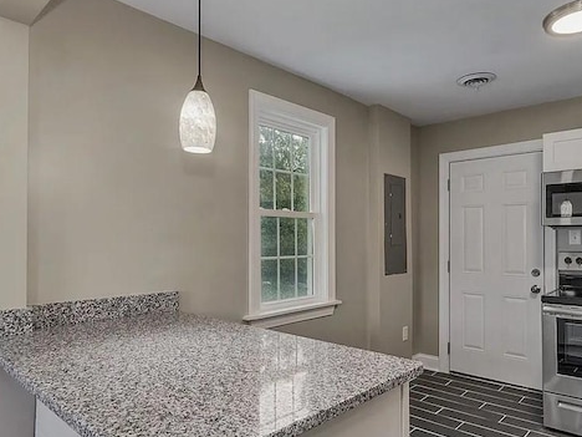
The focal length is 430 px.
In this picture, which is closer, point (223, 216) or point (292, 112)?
point (223, 216)

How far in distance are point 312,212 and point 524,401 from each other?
7.37 feet

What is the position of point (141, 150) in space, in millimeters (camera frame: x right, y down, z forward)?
(-750, -339, 2186)

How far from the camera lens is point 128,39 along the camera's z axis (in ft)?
7.15

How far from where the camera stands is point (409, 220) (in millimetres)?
4099

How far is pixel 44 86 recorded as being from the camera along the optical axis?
1.88 meters

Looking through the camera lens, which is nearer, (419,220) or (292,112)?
(292,112)

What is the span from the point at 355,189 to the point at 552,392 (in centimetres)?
199

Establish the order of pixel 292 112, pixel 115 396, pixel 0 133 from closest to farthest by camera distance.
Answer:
pixel 115 396
pixel 0 133
pixel 292 112

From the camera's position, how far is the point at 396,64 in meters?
2.87

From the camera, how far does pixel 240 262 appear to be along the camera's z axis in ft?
8.59

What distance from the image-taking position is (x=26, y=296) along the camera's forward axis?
175 centimetres

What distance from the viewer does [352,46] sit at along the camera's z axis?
2.63m

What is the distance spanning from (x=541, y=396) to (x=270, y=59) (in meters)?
3.34

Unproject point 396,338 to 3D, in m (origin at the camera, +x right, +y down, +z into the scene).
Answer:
(0.95, 1.08, 3.82)

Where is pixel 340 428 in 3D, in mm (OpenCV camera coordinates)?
(126, 537, 1072)

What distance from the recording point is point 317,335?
3.12 m

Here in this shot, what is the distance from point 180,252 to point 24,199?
2.60 ft

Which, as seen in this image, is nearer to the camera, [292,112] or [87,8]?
[87,8]

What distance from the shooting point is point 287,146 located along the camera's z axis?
10.2ft

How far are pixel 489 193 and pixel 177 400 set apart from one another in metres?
3.60

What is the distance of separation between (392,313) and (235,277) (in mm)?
1778

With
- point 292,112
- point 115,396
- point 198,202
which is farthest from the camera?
point 292,112
